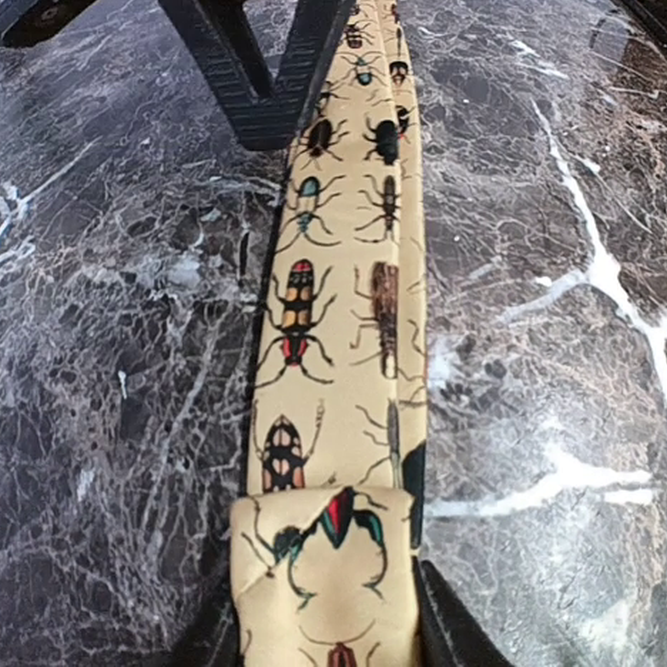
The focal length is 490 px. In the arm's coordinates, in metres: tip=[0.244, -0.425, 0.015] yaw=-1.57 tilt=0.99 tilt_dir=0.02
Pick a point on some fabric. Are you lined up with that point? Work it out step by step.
Fabric: at (327, 523)
Spot straight below the gripper: (331, 586)
Gap right in the picture: about 0.000 m
Gap up in the picture: about 0.011 m
Picture right, in the arm's axes = (cos(yaw), sin(yaw)) = (cos(-1.57), sin(-1.57)) = (0.001, -1.000)
Picture up, in the arm's axes = (-sin(yaw), cos(yaw)) = (1.000, 0.001)
Move = gap right * picture right + gap up * picture up = 0.000 * (0.001, -1.000) + 0.011 * (1.000, 0.001) = (0.011, 0.000) m
Target = tip + move = (0.244, -0.425) + (0.011, 0.000) = (0.255, -0.425) m
Length of the move = sqrt(0.011^2 + 0.000^2) = 0.011 m
Lined up (within 0.02 m)? 0.011 < 0.02, so yes
